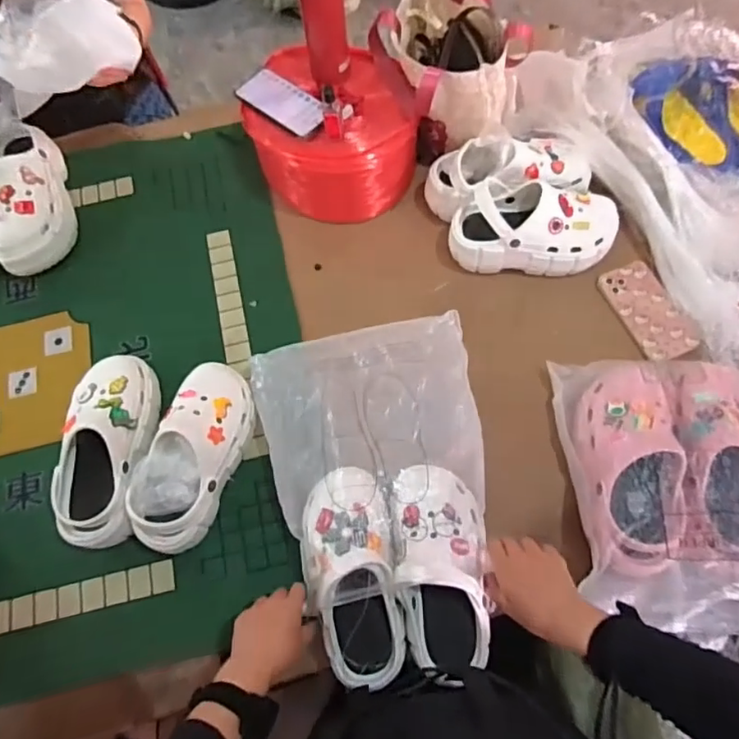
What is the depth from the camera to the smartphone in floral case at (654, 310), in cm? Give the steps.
Opposite edges: (619, 268), (680, 357)
Real span parallel to the image plane ~ 16.3 cm
Apparent span = sqrt((680 - 619)**2 + (357 - 268)**2) = 108 px
Focal length ~ 570 px
Distance from the camera = focal length * real span / apparent span = 570 * 16.3 / 108 = 86.0 cm
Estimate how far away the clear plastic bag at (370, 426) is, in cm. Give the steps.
Opposite edges: (268, 450), (477, 409)
Real span parallel to the image plane ~ 26.8 cm
Apparent span = sqrt((477 - 268)**2 + (450 - 409)**2) = 213 px
Distance from the camera = focal length * real span / apparent span = 570 * 26.8 / 213 = 71.7 cm
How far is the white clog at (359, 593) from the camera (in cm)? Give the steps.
Opposite edges: (339, 468), (371, 692)
Real span parallel to the image plane ~ 25.9 cm
Apparent span = sqrt((371 - 339)**2 + (692 - 468)**2) = 226 px
Distance from the camera = focal length * real span / apparent span = 570 * 25.9 / 226 = 65.3 cm
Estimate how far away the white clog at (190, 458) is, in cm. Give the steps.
Opposite edges: (231, 367), (151, 550)
Real span parallel to the image plane ~ 26.7 cm
Apparent span = sqrt((231 - 151)**2 + (550 - 367)**2) = 200 px
Distance from the camera = focal length * real span / apparent span = 570 * 26.7 / 200 = 76.1 cm
